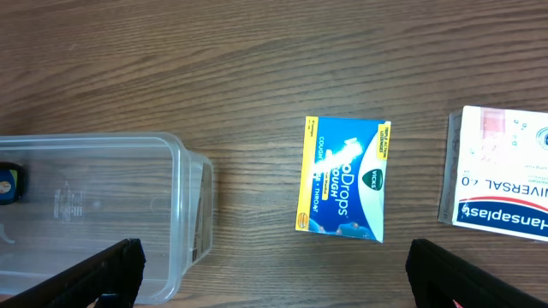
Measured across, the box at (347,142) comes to 77 mm.
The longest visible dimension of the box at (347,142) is 111 mm.
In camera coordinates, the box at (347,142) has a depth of 266 mm.
